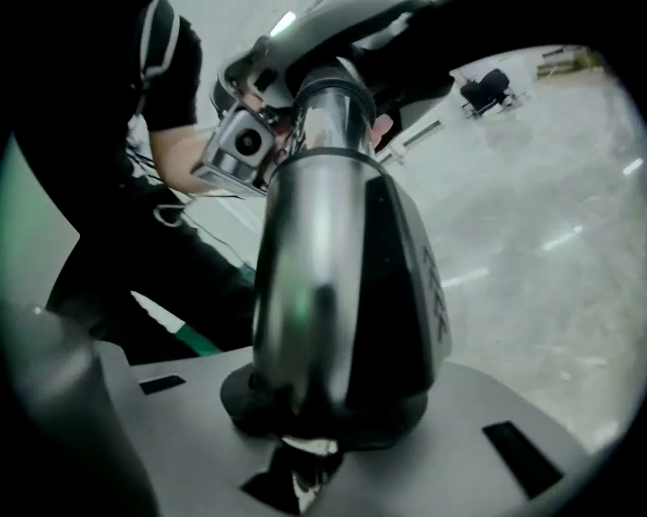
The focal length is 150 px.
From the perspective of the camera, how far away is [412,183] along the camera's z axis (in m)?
1.063

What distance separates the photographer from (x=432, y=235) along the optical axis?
1.858 feet

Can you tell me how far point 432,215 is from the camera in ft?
2.109

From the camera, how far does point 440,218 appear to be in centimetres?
58.5

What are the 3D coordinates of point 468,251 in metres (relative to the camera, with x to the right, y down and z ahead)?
(0.451, -0.025, 0.390)

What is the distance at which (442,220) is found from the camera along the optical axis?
0.569 m

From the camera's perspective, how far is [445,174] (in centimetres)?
77.4

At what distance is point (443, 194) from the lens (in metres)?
0.672

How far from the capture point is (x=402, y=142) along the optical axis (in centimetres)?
238.5

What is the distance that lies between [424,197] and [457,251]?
1.771 feet

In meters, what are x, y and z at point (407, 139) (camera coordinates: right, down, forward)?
(1.533, -2.307, 2.303)

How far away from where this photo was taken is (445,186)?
69.7cm

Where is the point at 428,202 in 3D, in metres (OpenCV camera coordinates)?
(0.557, -0.319, 0.737)
